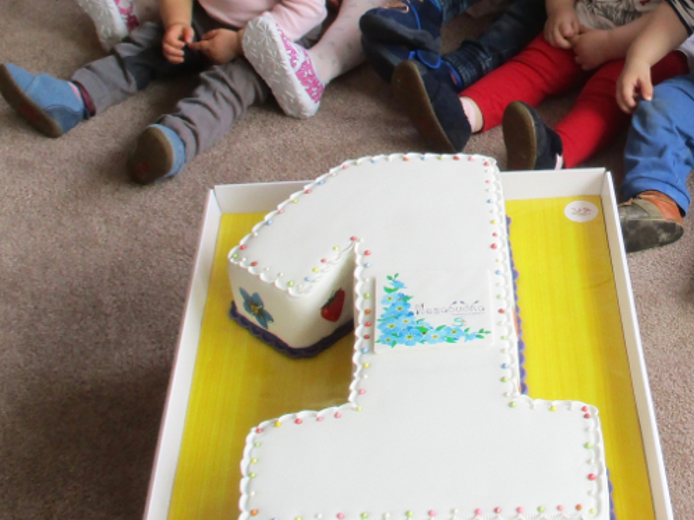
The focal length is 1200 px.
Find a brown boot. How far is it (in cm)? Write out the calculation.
Location: (650, 220)
Endpoints: (622, 229), (680, 213)
Span in the image = √((680 − 622)² + (229 − 213)²) = 60 px
True span ≈ 6.8 cm
Depth = focal length × true span ÷ span in the image = 1200 × 6.8 ÷ 60 = 136.0 cm
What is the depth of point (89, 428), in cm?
124.6
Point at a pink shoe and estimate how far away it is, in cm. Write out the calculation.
Location: (283, 67)
Endpoints: (251, 21), (315, 113)
Span in the image = √((315 − 251)² + (113 − 21)²) = 112 px
True span ≈ 13.8 cm
Depth = focal length × true span ÷ span in the image = 1200 × 13.8 ÷ 112 = 147.9 cm
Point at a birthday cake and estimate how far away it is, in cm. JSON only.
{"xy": [409, 406], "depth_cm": 98.3}
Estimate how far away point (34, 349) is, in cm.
131.2
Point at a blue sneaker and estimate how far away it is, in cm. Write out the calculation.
Location: (399, 55)
Endpoints: (363, 50), (457, 73)
Span in the image = √((457 − 363)² + (73 − 50)²) = 97 px
True span ≈ 12.2 cm
Depth = focal length × true span ÷ span in the image = 1200 × 12.2 ÷ 97 = 150.9 cm
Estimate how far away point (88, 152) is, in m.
1.515
